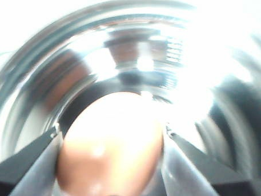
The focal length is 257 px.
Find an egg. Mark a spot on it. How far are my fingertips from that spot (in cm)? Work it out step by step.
Where the fingertips would meet: at (109, 130), depth ~ 13.4 cm
Egg: at (111, 144), depth ~ 10.3 cm
Forward = object depth - fingertip depth = 10.3 - 13.4 = -3.1 cm
Right of the fingertips ~ 0.1 cm
Down from the fingertips ~ 0.0 cm
Straight-line distance = sqrt(forward**2 + right**2 + down**2) = sqrt((-3.1)**2 + 0.1**2 + 0.0**2) = 3.1 cm
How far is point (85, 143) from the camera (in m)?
0.106
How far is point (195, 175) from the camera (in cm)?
9.8
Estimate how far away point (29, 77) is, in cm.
20.4
